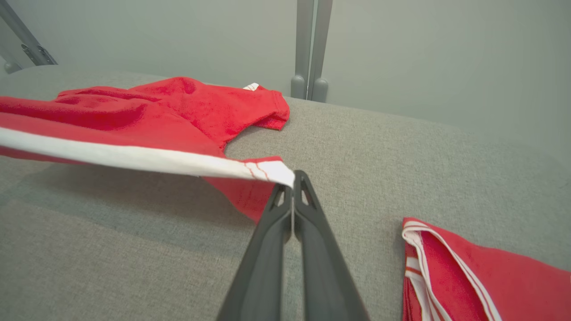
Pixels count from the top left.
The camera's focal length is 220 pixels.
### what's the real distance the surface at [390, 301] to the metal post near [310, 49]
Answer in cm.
Estimated: 54.5 centimeters.

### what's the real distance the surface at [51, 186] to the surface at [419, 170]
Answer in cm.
Estimated: 43.6 centimeters.

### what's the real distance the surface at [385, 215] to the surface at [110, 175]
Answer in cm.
Estimated: 30.8 centimeters.

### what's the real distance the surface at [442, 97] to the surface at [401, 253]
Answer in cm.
Estimated: 52.1 centimeters.

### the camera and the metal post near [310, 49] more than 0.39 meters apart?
yes

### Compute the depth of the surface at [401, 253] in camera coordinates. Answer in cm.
20.6 centimeters or so.

